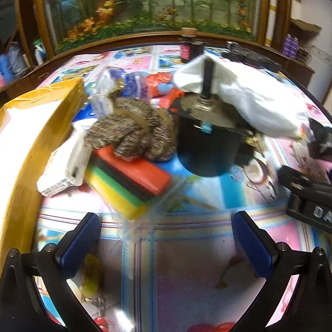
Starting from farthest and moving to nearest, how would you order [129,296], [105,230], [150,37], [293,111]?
[150,37], [105,230], [129,296], [293,111]

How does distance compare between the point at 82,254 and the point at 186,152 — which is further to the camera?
the point at 186,152

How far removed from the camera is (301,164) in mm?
140

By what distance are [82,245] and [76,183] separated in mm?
45

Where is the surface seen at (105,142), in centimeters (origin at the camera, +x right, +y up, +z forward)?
(-3.6, 1.4, 8.8)

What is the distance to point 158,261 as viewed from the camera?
0.097 m

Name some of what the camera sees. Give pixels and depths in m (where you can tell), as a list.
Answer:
- yellow cardboard box [20, 142]
- white cloth [247, 94]: 0.069 m
- black motor [209, 150]: 0.117 m
- white tissue pack [63, 166]: 0.095 m

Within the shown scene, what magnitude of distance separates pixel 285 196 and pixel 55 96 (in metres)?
0.366

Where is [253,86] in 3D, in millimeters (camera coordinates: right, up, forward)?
(45, 42, 66)

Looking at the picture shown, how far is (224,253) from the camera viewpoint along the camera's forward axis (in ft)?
0.320

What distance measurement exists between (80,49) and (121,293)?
143.3 cm

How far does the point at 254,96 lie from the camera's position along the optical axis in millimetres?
66

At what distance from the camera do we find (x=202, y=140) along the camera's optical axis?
111mm

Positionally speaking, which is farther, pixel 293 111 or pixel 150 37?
pixel 150 37

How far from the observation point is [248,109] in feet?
0.244

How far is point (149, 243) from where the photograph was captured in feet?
0.343

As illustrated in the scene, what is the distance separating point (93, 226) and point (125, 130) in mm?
70

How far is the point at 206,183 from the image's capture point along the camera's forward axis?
0.133m
